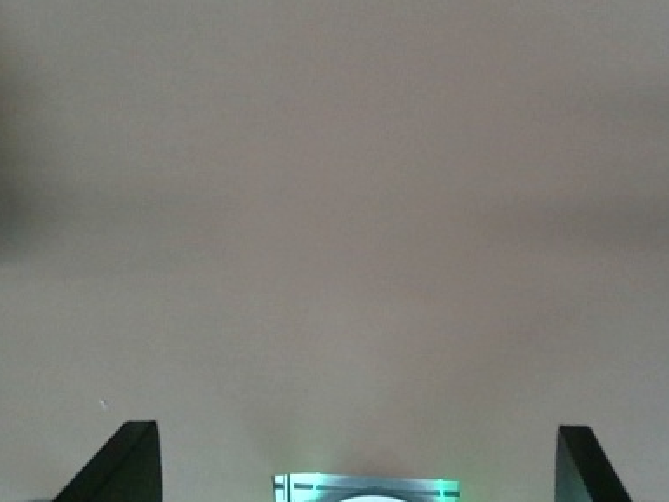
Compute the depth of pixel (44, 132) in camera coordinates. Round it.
58 cm

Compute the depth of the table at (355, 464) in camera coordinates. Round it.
71 cm

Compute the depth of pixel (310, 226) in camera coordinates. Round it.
59 cm

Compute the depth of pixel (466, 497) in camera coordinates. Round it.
72 cm

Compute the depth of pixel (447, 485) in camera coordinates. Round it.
71 cm

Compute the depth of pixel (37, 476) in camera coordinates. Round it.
76 cm

